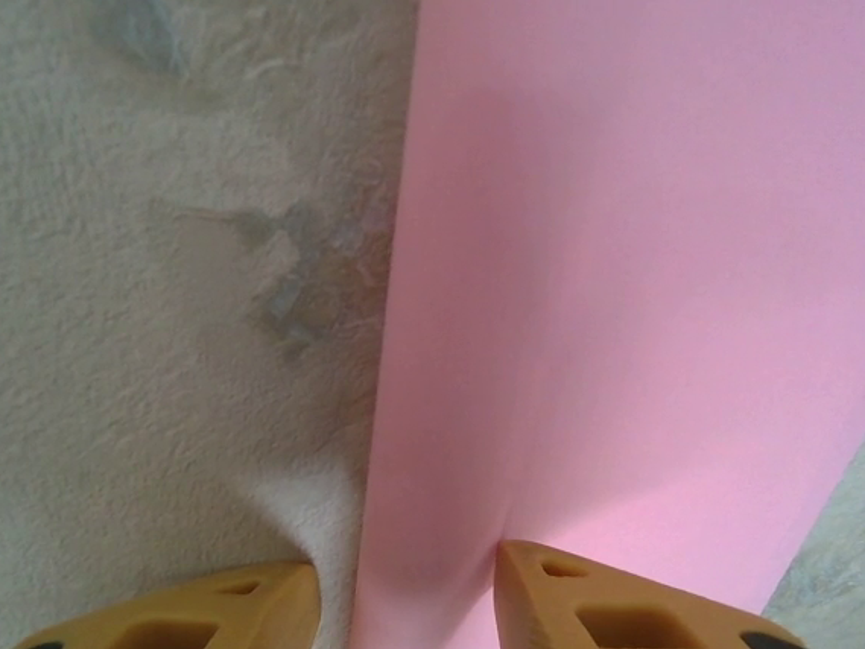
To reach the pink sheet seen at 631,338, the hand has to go right.
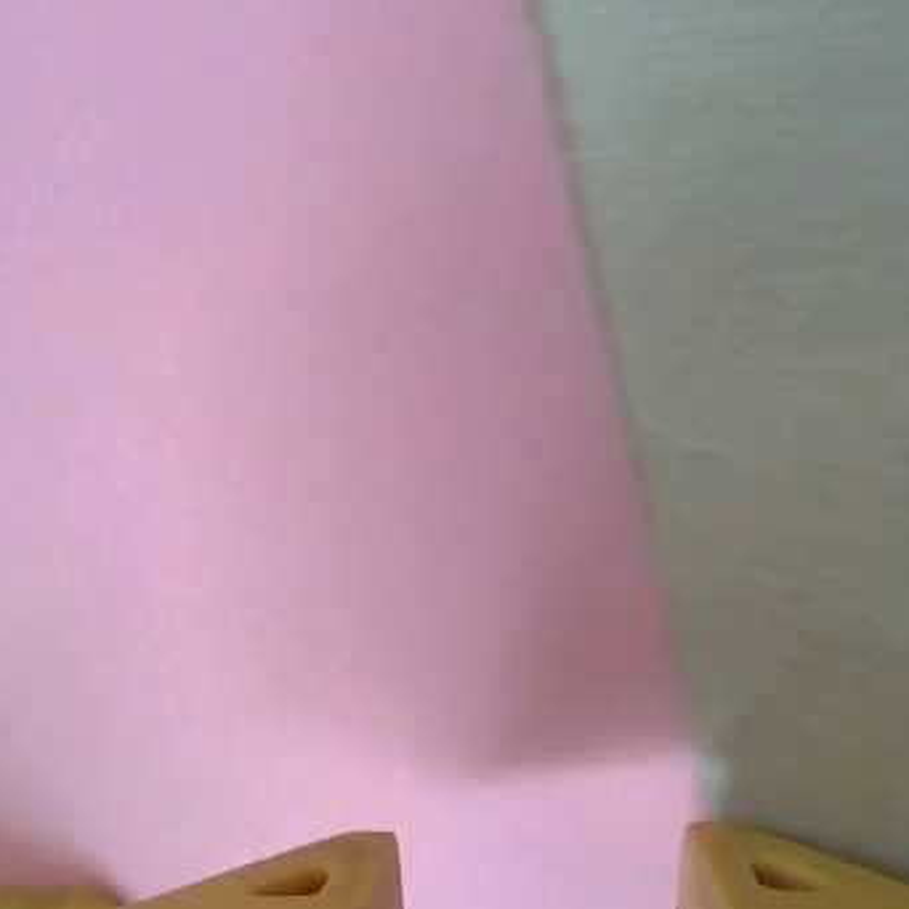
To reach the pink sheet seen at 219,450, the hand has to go left.
